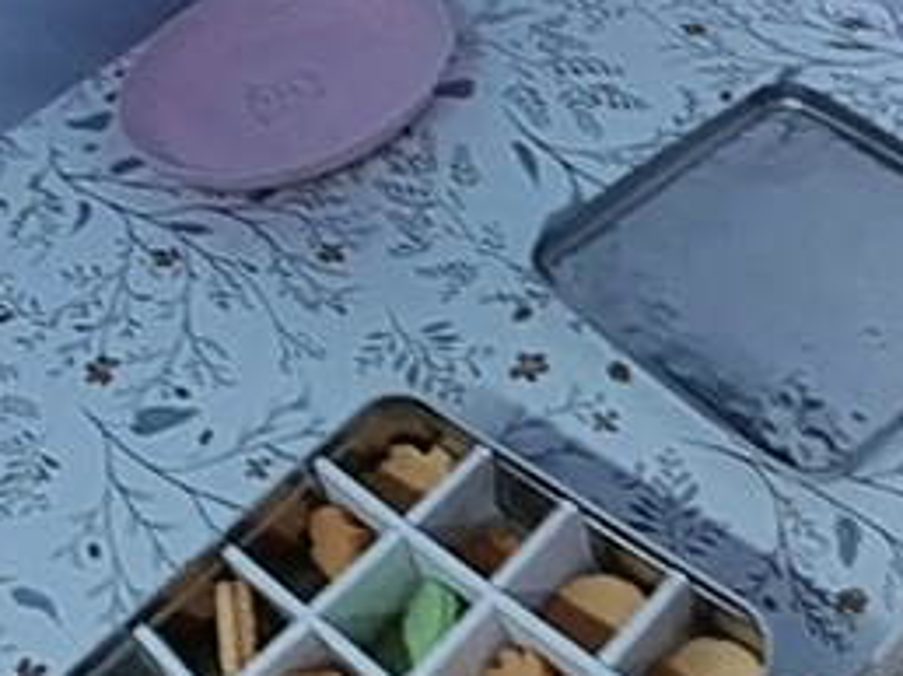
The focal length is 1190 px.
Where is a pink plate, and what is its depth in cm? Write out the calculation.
Position in the image: (285, 71)
Endpoints: (141, 149), (438, 0)
Span in pixels = √((438 - 141)² + (149 - 0)²) = 332 px
Real span ≈ 19.3 cm
Depth = focal length × real span / span in pixels = 1190 × 19.3 / 332 = 69.2 cm
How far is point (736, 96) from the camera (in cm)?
63.3
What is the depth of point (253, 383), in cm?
51.9
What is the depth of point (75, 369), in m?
0.534
